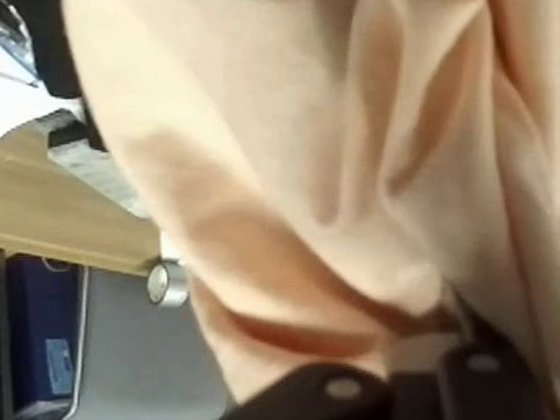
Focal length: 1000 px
Of the point at (50, 230) and the point at (182, 169), the camera is farther from the point at (50, 230).
The distance from the camera to the point at (311, 136) is five inches.
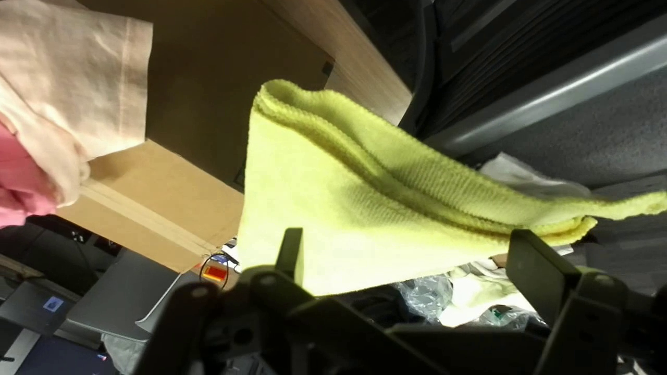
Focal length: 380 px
Of the point at (455, 161) and the point at (22, 87), the camera is farther from the point at (22, 87).
The distance from the camera to the point at (108, 286) is sixty-three inches.
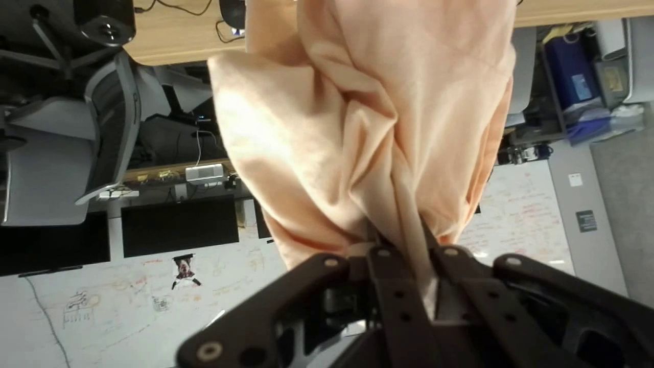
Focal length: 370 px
Of the point at (343, 105) and the point at (117, 349), the camera is farther from the point at (117, 349).
The distance from the camera to the point at (470, 37) is six inches.
